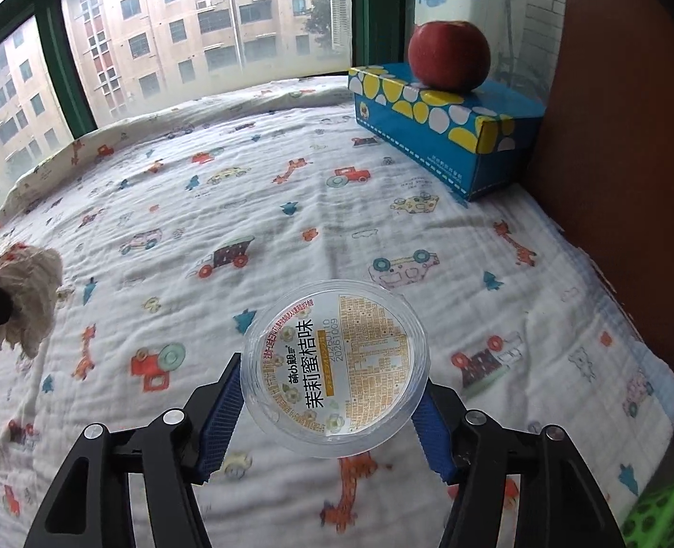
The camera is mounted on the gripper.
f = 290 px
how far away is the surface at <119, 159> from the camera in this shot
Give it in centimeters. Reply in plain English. It's 37.7 cm away.
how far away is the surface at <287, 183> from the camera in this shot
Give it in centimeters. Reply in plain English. It's 28.1 cm away.
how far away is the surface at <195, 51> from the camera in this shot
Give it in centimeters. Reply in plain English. It's 38.4 cm away.
